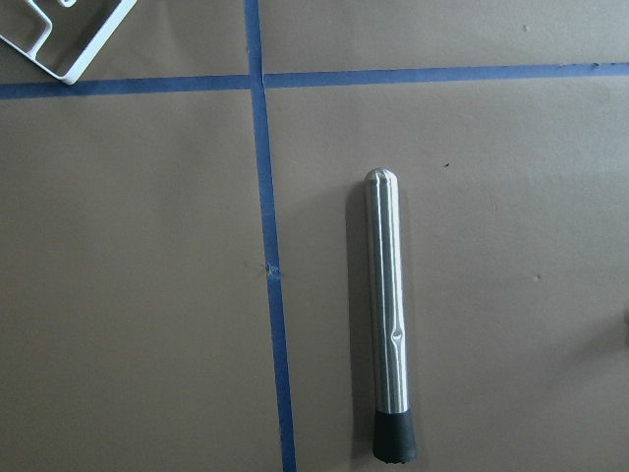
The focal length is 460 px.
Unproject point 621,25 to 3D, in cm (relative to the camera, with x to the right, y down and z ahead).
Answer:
(24.3, -16.9, 35.9)

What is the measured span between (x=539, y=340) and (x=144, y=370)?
0.300m

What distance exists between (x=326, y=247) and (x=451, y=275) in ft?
0.327

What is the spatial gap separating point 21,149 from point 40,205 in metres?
0.038

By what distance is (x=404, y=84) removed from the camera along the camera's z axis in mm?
337

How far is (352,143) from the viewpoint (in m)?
0.334

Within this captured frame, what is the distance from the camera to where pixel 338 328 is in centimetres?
34.0

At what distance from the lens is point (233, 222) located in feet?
1.063

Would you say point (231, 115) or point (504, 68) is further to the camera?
point (504, 68)

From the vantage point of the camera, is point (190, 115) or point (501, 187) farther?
point (501, 187)

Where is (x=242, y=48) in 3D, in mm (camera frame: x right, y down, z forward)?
(-51, -132, 319)

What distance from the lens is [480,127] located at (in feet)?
1.138

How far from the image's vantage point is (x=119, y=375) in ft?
1.043

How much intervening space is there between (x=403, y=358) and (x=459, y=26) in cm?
24.9

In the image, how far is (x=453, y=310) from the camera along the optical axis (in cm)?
35.2

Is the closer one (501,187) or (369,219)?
(369,219)

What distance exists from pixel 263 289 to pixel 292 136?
112mm

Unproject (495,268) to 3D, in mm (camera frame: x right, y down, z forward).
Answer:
(140, 24, 354)

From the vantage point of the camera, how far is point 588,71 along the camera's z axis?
0.357m

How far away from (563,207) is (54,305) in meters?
0.382

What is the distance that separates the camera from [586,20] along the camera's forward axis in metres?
0.355
